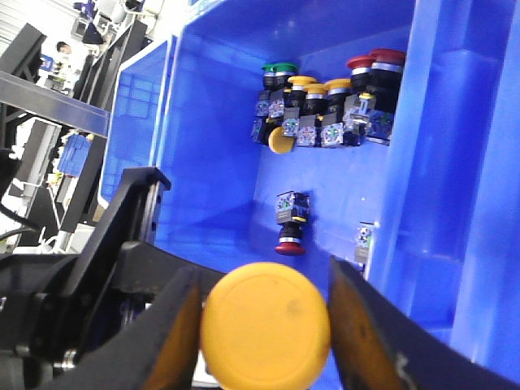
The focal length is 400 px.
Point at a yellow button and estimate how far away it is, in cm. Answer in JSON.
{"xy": [266, 328], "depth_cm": 10.1}
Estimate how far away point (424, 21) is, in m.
0.189
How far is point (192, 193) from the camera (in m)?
0.546
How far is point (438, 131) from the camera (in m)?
0.190
